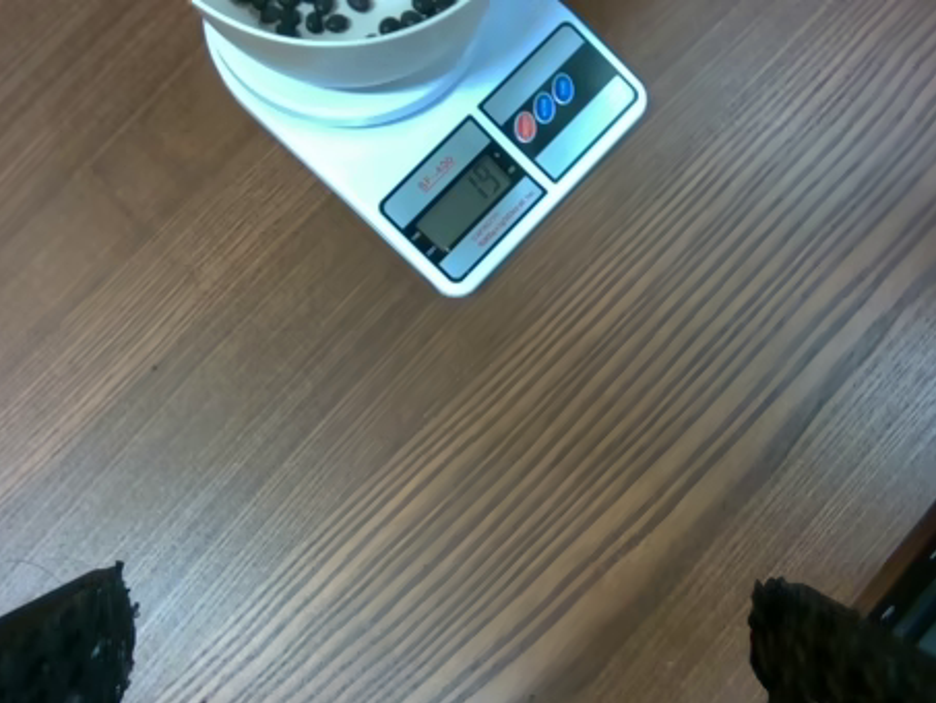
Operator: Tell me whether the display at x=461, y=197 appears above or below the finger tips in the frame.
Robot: above
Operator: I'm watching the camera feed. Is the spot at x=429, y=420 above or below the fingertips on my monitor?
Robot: above
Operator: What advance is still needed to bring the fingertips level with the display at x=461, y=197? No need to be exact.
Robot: 26 cm
